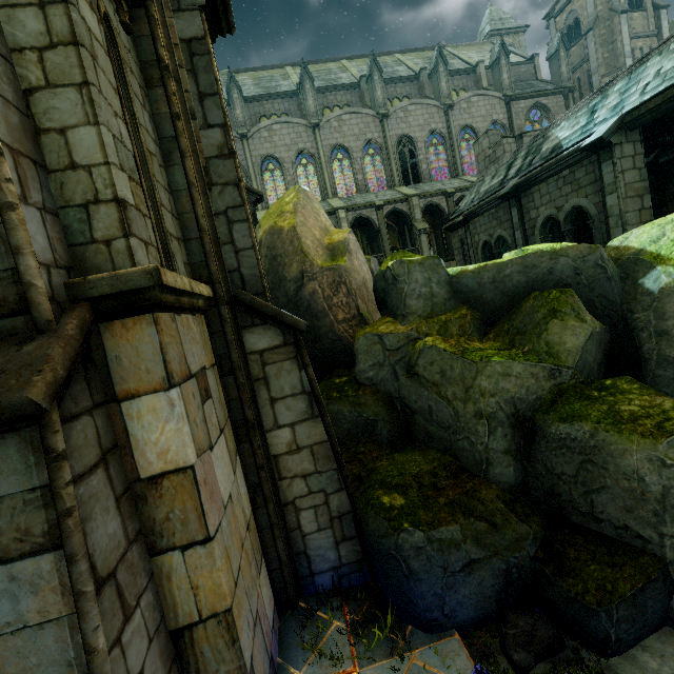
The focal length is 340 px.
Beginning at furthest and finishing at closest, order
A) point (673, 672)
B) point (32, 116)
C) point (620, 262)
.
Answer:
point (620, 262)
point (673, 672)
point (32, 116)

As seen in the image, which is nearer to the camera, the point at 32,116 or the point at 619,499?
the point at 32,116

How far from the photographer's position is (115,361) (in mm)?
2518

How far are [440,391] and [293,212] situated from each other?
5877 millimetres

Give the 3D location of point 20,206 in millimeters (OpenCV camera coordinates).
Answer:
(-1996, -820, 2125)

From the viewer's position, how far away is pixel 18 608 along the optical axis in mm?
1851

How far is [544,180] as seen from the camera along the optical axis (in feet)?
37.8

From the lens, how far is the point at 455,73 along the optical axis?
1310 inches

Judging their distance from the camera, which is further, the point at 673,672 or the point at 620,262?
the point at 620,262

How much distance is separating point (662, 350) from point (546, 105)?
1500 inches

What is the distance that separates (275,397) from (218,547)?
6.17 feet

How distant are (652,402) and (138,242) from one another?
5.22 m

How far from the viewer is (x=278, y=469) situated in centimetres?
445

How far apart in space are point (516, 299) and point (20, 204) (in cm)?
584

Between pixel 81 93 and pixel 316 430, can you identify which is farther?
pixel 316 430

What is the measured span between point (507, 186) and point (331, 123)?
834 inches

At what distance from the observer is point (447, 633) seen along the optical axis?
378 cm

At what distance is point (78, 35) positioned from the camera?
2447 mm

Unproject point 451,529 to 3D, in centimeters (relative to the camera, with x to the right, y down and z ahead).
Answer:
(133, 224, 392)

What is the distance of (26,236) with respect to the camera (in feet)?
6.94

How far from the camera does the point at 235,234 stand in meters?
4.22

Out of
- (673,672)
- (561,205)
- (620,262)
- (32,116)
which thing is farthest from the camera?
(561,205)

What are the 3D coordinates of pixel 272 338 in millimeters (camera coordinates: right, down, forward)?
(-834, 20, 4340)
